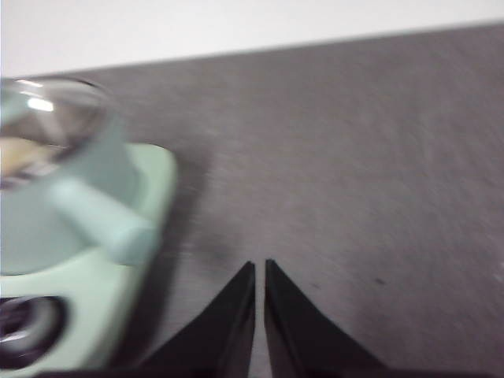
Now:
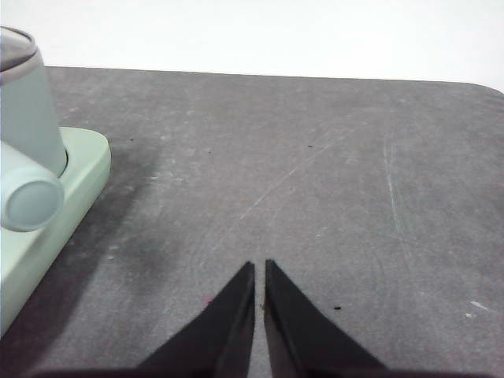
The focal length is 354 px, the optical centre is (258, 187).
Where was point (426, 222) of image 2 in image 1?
[463, 191]
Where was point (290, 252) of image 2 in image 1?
[335, 234]
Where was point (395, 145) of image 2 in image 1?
[434, 108]
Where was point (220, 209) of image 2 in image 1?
[270, 198]
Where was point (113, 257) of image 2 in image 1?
[190, 253]
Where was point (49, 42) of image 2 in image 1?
[94, 48]
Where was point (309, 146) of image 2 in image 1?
[348, 122]
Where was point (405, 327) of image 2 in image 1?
[440, 294]
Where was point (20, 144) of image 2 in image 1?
[108, 179]
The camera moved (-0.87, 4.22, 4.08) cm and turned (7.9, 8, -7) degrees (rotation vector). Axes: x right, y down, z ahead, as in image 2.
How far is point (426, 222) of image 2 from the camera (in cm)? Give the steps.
Same point in image 1: (463, 191)
Lens distortion: small
With the camera's turn undone = (463, 191) rotated by (-7.9, -8, 7) degrees = (399, 259)
Shift in y = 259 - 222 = 37 px
Pixels from centre = 259 - 187 = 72 px
Depth = (focal length * move down - pixels from centre * move ahead) / shift = (354 * 4.22 - 72 * 4.08) / 37 = (1493.88 - 293.76) / 37 = 1200.12 / 37 = 32.4 cm
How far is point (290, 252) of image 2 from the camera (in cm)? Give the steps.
Same point in image 1: (335, 234)
Lens distortion: small
With the camera's turn undone = (335, 234) rotated by (-7.9, -8, 7) degrees = (277, 290)
Shift in y = 290 - 252 = 38 px
Pixels from centre = 290 - 187 = 103 px
Depth = (focal length * move down - pixels from centre * move ahead) / shift = (354 * 4.22 - 103 * 4.08) / 38 = (1493.88 - 420.24) / 38 = 1073.64 / 38 = 28.3 cm
